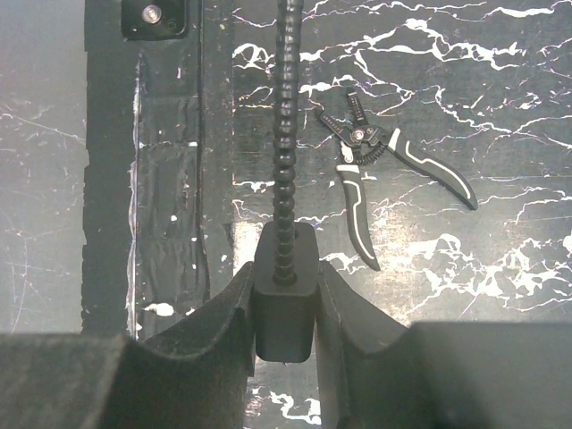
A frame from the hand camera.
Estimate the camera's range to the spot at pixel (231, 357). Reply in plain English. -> Along the camera's viewing axis, the spot at pixel (231, 357) is 7.4 cm out.
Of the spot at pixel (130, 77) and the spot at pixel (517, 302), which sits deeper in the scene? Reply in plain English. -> Between the spot at pixel (130, 77) and the spot at pixel (517, 302), the greater distance from the camera belongs to the spot at pixel (130, 77).
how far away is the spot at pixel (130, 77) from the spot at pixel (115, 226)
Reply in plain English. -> Straight-line distance, the spot at pixel (115, 226) to the spot at pixel (130, 77): 15.6 cm.
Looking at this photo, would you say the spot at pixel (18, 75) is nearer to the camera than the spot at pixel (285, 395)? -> No
